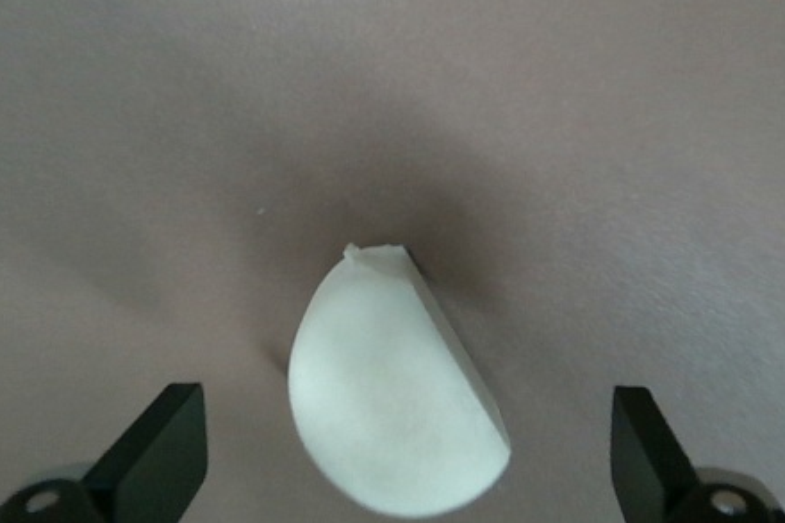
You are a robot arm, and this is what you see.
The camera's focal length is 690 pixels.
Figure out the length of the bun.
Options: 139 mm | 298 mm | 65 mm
65 mm
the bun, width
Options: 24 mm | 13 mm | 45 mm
45 mm
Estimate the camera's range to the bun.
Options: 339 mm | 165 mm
165 mm
